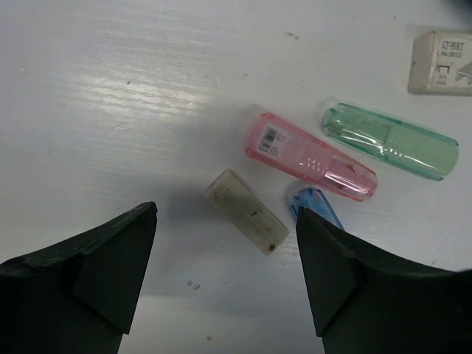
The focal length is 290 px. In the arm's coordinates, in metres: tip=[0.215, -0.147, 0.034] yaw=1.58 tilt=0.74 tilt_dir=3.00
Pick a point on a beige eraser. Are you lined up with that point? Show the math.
Beige eraser: at (245, 211)
Spot straight below the gripper: (221, 205)
Offset right in the image: about 0.014 m
Offset up in the image: about -0.003 m
Image right, in the arm's axes = (cos(yaw), sin(yaw)) = (cos(1.58), sin(1.58)) = (-0.009, 1.000)
Image up, in the arm's axes = (-sin(yaw), cos(yaw)) = (-1.000, -0.009)
Move = offset right * image right + offset up * image up = 0.014 * (-0.009, 1.000) + (-0.003) * (-1.000, -0.009) = (0.003, 0.014) m
Target = tip + move = (0.215, -0.147) + (0.003, 0.014) = (0.218, -0.133) m
Distance to move = sqrt(0.003^2 + 0.014^2) = 0.014 m
Lined up (within 0.02 m)? 0.014 < 0.02, so yes
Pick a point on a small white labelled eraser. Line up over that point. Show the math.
Small white labelled eraser: at (450, 62)
Spot straight below the gripper: (221, 205)
Offset right in the image: about 0.125 m
Offset up in the image: about 0.080 m
Image right, in the arm's axes = (cos(yaw), sin(yaw)) = (cos(1.58), sin(1.58)) = (-0.009, 1.000)
Image up, in the arm's axes = (-sin(yaw), cos(yaw)) = (-1.000, -0.009)
Move = offset right * image right + offset up * image up = 0.125 * (-0.009, 1.000) + 0.080 * (-1.000, -0.009) = (-0.081, 0.124) m
Target = tip + move = (0.215, -0.147) + (-0.081, 0.124) = (0.134, -0.023) m
Distance to move = sqrt((-0.081)^2 + 0.124^2) = 0.148 m
Lined up before the move (within 0.02 m)? 0.148 >= 0.02, so no
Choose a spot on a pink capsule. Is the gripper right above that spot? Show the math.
Pink capsule: at (310, 156)
Spot straight below the gripper: (221, 205)
Offset right in the image: about 0.049 m
Offset up in the image: about 0.028 m
Image right, in the arm's axes = (cos(yaw), sin(yaw)) = (cos(1.58), sin(1.58)) = (-0.009, 1.000)
Image up, in the arm's axes = (-sin(yaw), cos(yaw)) = (-1.000, -0.009)
Move = offset right * image right + offset up * image up = 0.049 * (-0.009, 1.000) + 0.028 * (-1.000, -0.009) = (-0.028, 0.049) m
Target = tip + move = (0.215, -0.147) + (-0.028, 0.049) = (0.187, -0.098) m
Distance to move = sqrt((-0.028)^2 + 0.049^2) = 0.056 m
Lined up (within 0.02 m)? 0.056 >= 0.02, so no
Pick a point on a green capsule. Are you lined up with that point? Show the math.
Green capsule: at (390, 141)
Spot straight below the gripper: (221, 205)
Offset right in the image: about 0.097 m
Offset up in the image: about 0.037 m
Image right, in the arm's axes = (cos(yaw), sin(yaw)) = (cos(1.58), sin(1.58)) = (-0.009, 1.000)
Image up, in the arm's axes = (-sin(yaw), cos(yaw)) = (-1.000, -0.009)
Move = offset right * image right + offset up * image up = 0.097 * (-0.009, 1.000) + 0.037 * (-1.000, -0.009) = (-0.038, 0.097) m
Target = tip + move = (0.215, -0.147) + (-0.038, 0.097) = (0.177, -0.050) m
Distance to move = sqrt((-0.038)^2 + 0.097^2) = 0.104 m
Lined up (within 0.02 m)? 0.104 >= 0.02, so no
